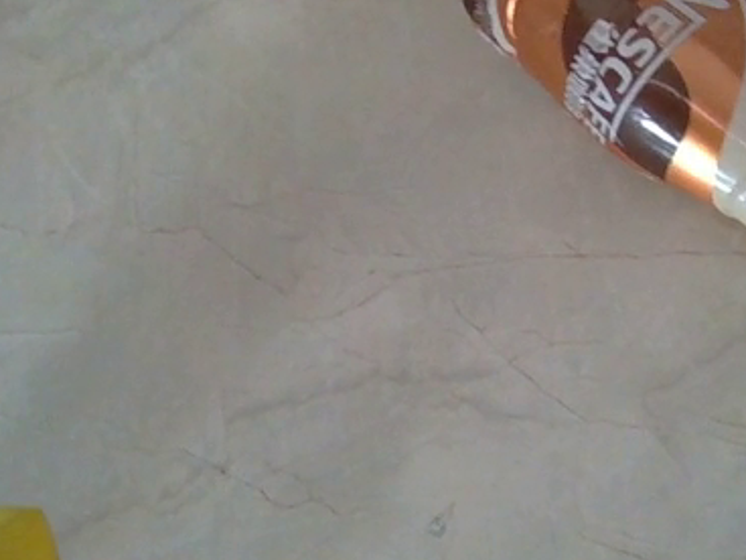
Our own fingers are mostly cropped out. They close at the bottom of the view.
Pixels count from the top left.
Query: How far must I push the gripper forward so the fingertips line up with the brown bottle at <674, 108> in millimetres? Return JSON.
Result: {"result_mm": 124}
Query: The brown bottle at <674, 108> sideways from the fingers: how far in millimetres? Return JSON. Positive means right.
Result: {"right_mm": 56}
